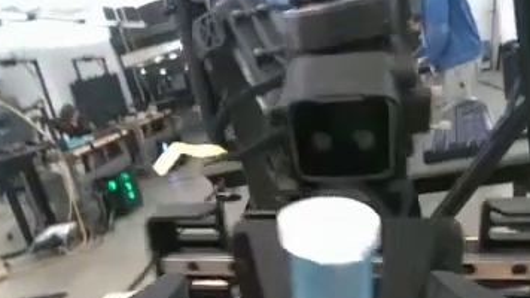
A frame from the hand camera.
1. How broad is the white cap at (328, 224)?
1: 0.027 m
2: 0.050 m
1: 0.027 m
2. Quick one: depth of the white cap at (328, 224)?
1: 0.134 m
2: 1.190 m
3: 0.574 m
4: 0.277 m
1: 0.134 m
